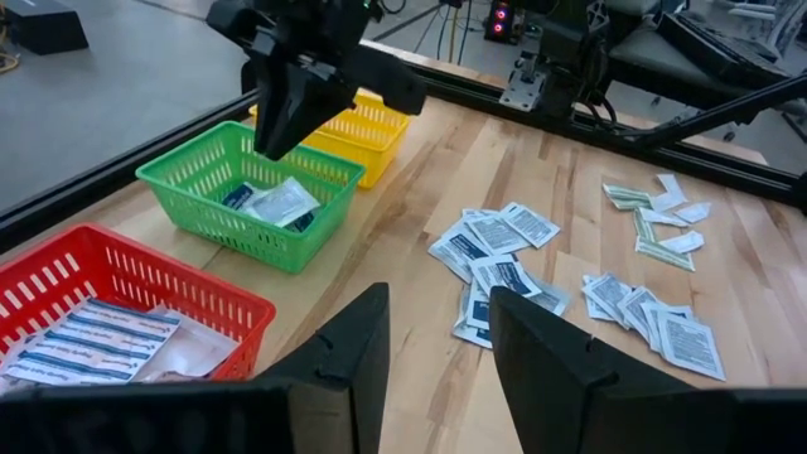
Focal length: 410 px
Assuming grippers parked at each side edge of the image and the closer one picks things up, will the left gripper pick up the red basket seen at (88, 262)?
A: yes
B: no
A: yes
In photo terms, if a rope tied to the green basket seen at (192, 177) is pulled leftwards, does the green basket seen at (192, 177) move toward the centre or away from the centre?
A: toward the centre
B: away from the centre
B: away from the centre
